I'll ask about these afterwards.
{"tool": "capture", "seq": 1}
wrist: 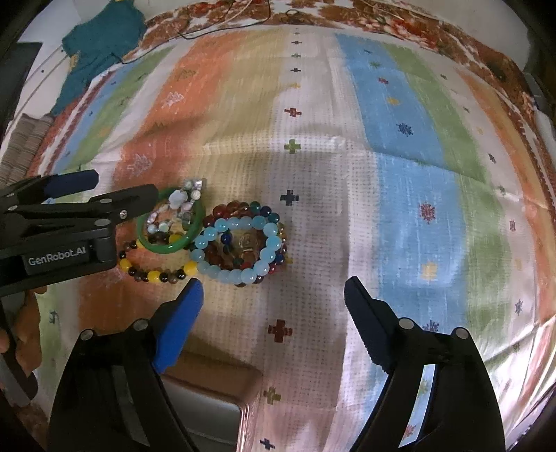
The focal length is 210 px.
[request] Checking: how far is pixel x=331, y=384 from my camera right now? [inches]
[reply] 5.2
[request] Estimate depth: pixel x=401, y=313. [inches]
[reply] 6.0
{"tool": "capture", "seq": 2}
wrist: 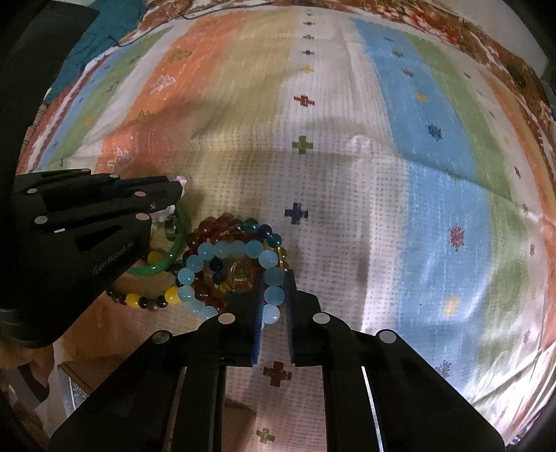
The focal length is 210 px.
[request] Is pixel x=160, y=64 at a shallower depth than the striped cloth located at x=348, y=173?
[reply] No
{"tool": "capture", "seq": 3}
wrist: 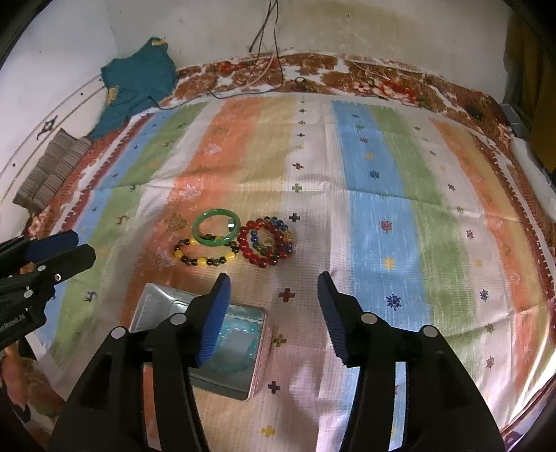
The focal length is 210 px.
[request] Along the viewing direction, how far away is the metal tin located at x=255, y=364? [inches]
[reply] 6.0
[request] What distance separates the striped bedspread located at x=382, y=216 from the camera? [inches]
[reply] 12.0
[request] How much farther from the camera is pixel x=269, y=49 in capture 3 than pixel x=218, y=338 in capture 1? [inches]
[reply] 21.7
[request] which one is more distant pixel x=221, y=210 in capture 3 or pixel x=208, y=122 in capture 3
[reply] pixel x=208, y=122 in capture 3
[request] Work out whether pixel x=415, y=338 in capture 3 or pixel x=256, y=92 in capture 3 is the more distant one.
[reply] pixel x=256, y=92 in capture 3
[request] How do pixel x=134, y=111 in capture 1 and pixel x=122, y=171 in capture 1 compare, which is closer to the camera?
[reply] pixel x=122, y=171 in capture 1
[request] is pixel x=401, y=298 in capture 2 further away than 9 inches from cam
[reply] No
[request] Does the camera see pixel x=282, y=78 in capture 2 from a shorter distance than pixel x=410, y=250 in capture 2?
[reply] No
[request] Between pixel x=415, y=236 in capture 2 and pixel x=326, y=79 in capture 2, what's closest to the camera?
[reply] pixel x=415, y=236 in capture 2
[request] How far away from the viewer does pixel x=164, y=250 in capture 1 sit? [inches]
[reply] 6.9
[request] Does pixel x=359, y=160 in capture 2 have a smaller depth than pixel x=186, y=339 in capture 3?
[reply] No
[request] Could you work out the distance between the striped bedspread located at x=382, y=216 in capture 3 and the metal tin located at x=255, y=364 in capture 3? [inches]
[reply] 10.7
